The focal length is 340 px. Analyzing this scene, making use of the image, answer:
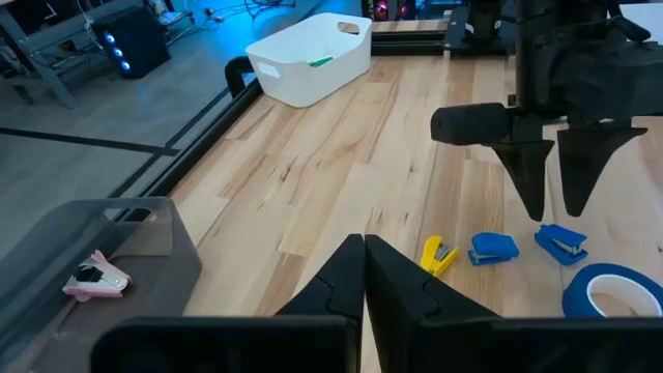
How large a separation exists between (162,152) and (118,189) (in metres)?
0.35

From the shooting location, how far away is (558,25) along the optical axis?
0.746 ft

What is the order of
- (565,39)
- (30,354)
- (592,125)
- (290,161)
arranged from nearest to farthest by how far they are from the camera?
(565,39)
(592,125)
(30,354)
(290,161)

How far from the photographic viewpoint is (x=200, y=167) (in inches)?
18.69

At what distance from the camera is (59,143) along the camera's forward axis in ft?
7.86

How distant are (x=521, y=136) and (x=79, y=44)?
4.10 meters

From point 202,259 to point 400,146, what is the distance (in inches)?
10.85

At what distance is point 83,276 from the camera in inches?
12.89

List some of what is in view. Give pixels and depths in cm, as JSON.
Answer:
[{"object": "grey bin", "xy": [62, 258], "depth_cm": 32.2}, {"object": "pink staple remover", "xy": [95, 279], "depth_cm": 32.7}]

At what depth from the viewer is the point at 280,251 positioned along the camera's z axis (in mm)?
346

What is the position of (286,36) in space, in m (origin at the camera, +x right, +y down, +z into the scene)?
(-0.086, -0.277, 0.606)

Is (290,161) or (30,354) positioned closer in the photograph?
(30,354)

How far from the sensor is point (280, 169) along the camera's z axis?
444 millimetres

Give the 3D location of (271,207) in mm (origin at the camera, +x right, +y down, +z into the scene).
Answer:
(-73, 21, 395)

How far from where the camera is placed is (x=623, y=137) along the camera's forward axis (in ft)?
0.81

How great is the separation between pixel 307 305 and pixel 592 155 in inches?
11.55

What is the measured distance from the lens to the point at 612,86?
7.75 inches
